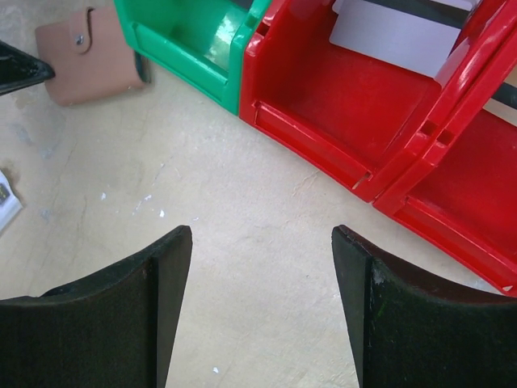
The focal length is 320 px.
For the gripper to line itself up with the red bin at 339,105, does it need to move left or right?
Right
Assess: does a 70 millimeters forward motion of the gripper take the fingertips past the white card at 392,37?
Nope
From the gripper, is the white card at 392,37 toward the left or right edge of the image?
Right
Which vertical direction in the frame gets the white card at 392,37 over to the red bin at 339,105?
Down
